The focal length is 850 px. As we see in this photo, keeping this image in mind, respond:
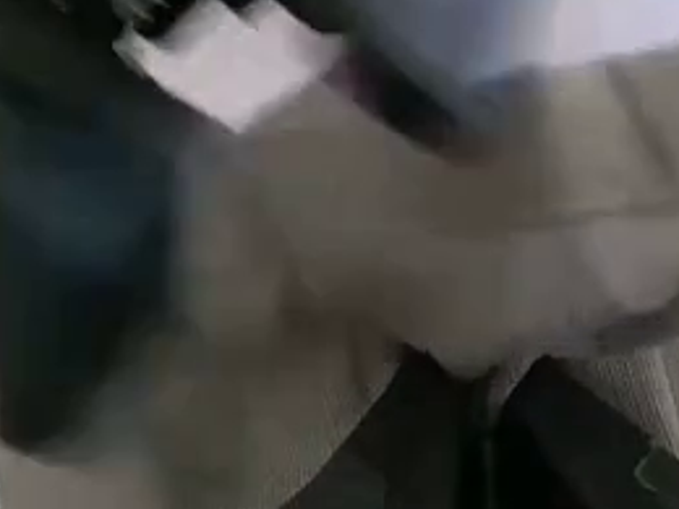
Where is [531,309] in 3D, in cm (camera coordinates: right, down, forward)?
(2.3, 0.6, 10.0)

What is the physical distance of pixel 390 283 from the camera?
0.103 metres

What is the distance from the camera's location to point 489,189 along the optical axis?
101 mm

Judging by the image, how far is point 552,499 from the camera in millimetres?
73

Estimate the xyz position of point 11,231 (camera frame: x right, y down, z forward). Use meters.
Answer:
(-0.037, -0.003, 0.100)

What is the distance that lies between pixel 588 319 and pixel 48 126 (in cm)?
7.1

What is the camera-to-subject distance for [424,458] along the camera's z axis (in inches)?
2.87

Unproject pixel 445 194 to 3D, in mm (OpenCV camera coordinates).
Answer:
(13, -7, 102)

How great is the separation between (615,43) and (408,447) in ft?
0.987

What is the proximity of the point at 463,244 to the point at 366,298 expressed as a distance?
0.013m

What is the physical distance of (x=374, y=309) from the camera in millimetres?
104

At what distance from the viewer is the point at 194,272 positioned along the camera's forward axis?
112mm

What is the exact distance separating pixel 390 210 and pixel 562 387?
3.0cm

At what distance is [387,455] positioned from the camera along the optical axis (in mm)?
74

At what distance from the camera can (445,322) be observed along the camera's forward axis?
101mm

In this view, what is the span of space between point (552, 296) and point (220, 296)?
0.042 m

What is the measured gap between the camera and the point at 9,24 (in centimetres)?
11.8

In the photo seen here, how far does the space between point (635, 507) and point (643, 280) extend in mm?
44
